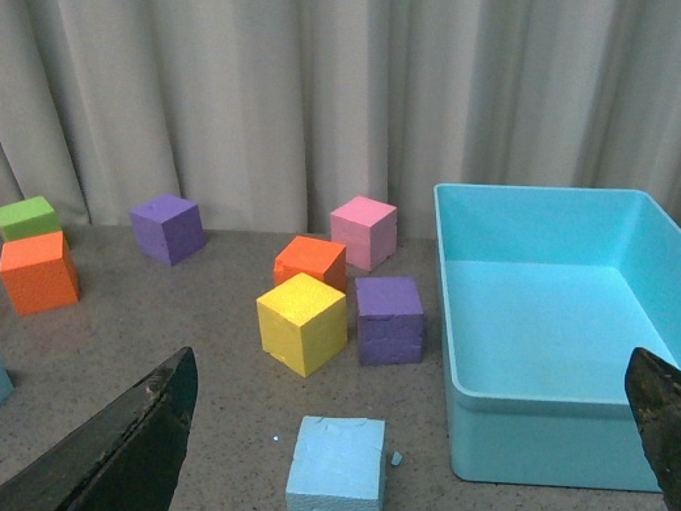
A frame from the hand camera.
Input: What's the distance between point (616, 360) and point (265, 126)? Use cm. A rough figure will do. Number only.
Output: 47
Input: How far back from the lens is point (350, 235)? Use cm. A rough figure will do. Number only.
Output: 63
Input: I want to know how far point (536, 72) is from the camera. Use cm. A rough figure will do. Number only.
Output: 63
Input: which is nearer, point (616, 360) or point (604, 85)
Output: point (616, 360)
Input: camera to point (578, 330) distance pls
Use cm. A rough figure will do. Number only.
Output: 53
